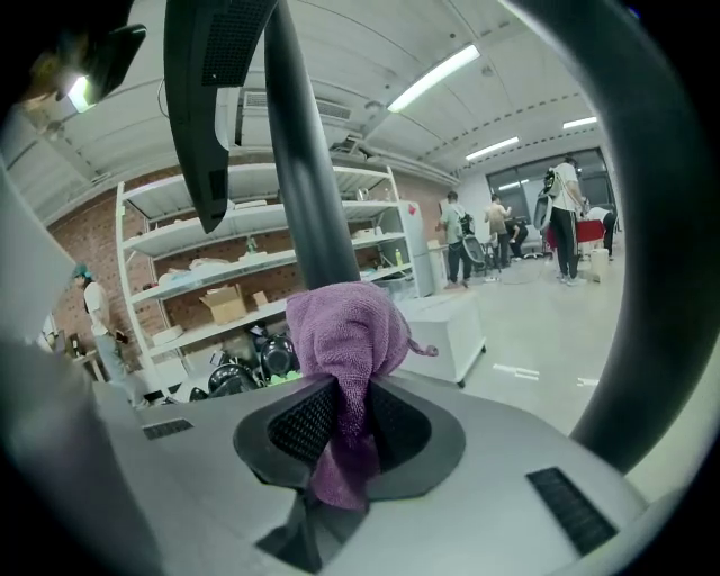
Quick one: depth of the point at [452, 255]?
2.652 meters from the camera.
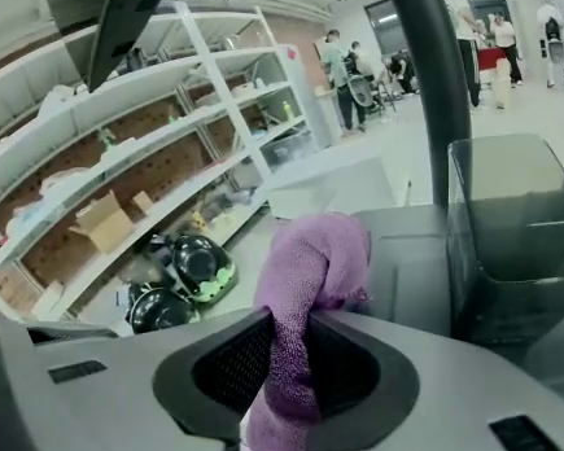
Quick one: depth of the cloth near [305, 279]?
0.101 meters from the camera.
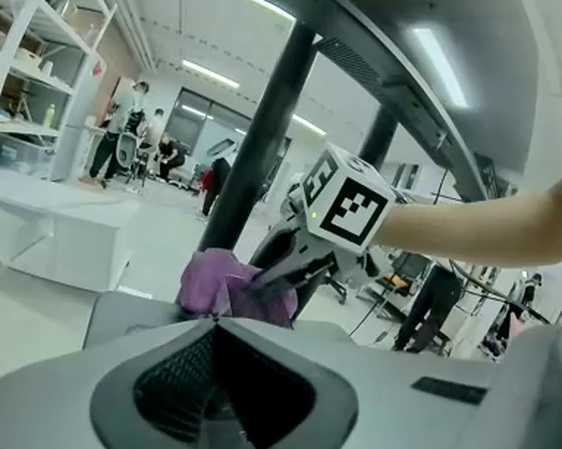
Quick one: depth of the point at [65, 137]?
1.416 meters from the camera.
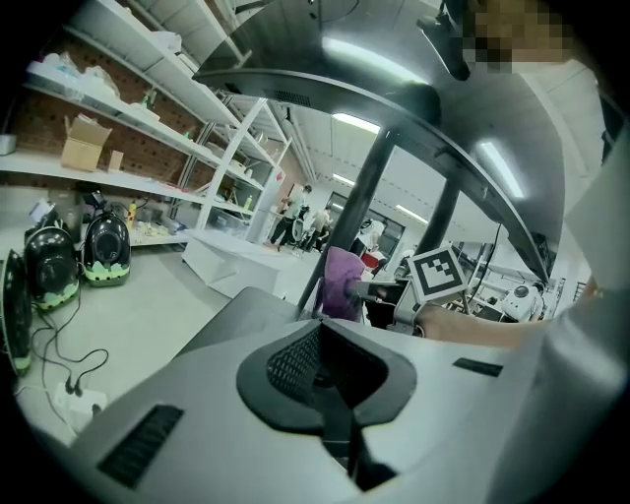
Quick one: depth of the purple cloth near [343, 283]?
0.273 meters from the camera.
